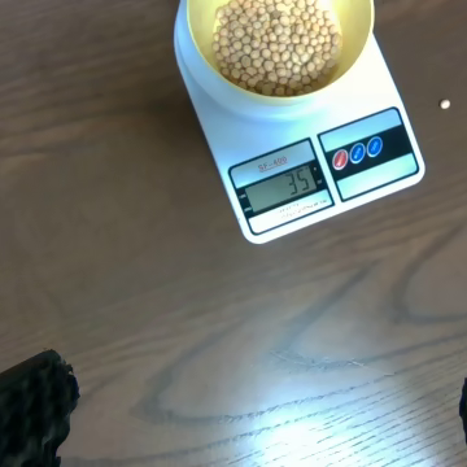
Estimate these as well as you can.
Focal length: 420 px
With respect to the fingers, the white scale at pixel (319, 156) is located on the right.
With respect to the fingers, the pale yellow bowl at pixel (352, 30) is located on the right.
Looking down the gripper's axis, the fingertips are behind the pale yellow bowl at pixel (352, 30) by 25.4 centimeters.
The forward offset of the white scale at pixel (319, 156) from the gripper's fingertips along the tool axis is 24.4 centimeters.
